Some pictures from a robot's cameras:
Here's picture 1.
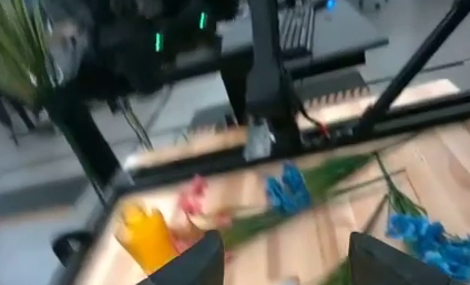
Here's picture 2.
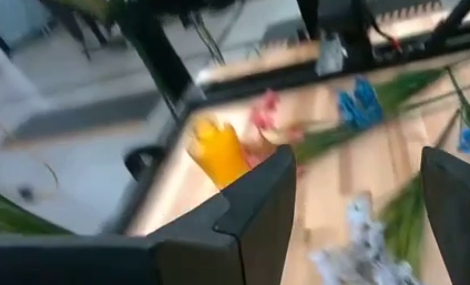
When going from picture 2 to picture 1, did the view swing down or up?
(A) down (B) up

(B)

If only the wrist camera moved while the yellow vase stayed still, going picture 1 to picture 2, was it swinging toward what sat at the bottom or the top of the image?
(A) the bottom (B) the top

(A)

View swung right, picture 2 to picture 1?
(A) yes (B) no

(A)

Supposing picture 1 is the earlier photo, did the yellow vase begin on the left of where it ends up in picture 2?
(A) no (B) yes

(B)

